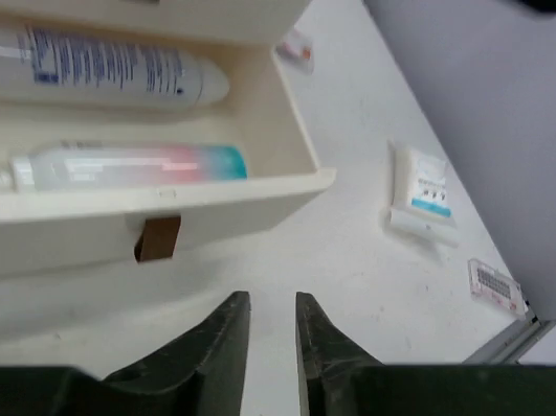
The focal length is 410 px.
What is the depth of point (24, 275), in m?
0.30
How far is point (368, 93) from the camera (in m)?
0.66
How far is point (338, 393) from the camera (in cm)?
4.3
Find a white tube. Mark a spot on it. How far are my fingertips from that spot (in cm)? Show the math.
Where the fingertips would meet: at (271, 301), depth: about 14.9 cm
White tube: at (35, 63), depth: about 23.3 cm
Ahead = object depth - fingertip depth = 23.3 - 14.9 = 8.4 cm
Right of the fingertips: about -13.9 cm
Down from the fingertips: about -12.7 cm
Straight-line distance = sqrt(ahead^2 + right^2 + down^2) = sqrt(8.4^2 + (-13.9)^2 + (-12.7)^2) = 20.6 cm
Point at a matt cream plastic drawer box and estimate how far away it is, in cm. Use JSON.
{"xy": [12, 232], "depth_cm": 18.9}
